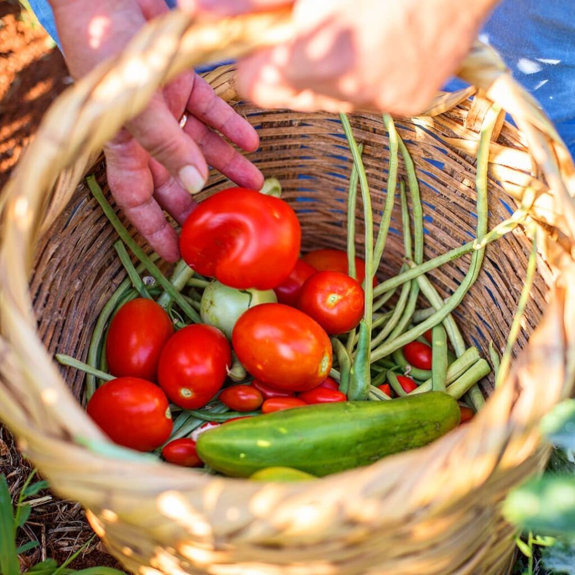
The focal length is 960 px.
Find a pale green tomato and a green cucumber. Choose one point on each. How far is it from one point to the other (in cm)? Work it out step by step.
Pale green tomato: at (230, 305), depth ~ 61.1 cm
Green cucumber: at (328, 435), depth ~ 51.3 cm
Difference across the image ~ 8.9 cm
Depth difference = 61.1 - 51.3 = 9.8 cm
Straight-line distance = sqrt(difference across the image**2 + depth difference**2) = sqrt(8.9**2 + 9.8**2) = 13.2 cm
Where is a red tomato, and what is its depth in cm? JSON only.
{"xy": [242, 239], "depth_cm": 57.9}
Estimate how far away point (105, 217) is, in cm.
61.9
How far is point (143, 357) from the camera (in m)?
0.598
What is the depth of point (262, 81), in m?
0.468
